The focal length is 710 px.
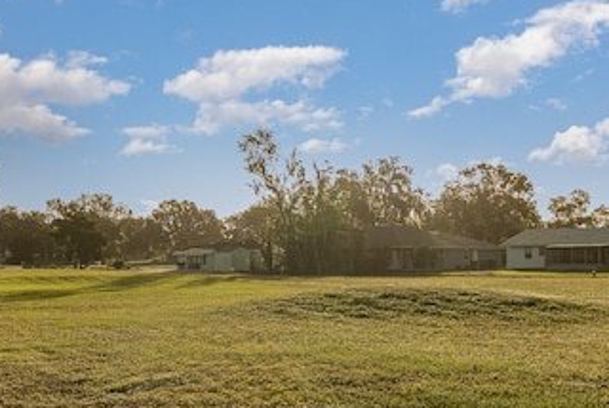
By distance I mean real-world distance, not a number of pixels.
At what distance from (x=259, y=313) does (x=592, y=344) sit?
11.1 metres

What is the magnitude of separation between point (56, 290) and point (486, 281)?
85.1 feet

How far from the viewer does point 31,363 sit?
16.2 m

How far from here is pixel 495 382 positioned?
480 inches

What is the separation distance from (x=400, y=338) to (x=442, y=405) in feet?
21.5

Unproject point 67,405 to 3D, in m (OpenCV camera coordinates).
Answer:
(-4.27, 3.63, 12.52)

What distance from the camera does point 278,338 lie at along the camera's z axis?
18.1 metres

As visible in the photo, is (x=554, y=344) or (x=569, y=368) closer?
(x=569, y=368)

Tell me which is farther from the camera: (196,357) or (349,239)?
(349,239)

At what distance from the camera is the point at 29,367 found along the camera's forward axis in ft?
51.7

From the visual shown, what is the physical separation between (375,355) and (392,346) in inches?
58.7

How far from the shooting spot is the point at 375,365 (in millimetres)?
13993

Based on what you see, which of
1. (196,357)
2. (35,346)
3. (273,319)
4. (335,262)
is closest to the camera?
(196,357)

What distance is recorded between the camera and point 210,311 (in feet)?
82.1

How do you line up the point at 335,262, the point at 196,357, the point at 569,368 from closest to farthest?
the point at 569,368 < the point at 196,357 < the point at 335,262

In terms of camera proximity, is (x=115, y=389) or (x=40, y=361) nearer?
(x=115, y=389)

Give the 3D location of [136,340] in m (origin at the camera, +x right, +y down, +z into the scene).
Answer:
(-4.57, 3.71, 18.96)

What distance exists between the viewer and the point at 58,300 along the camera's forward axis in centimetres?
3383

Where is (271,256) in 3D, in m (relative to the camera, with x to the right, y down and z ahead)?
(-3.19, 5.08, 67.41)

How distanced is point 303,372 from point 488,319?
873 centimetres

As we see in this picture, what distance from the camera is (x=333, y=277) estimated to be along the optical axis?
54308mm

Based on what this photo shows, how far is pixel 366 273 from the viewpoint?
205 feet

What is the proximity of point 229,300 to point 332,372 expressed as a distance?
53.3 feet
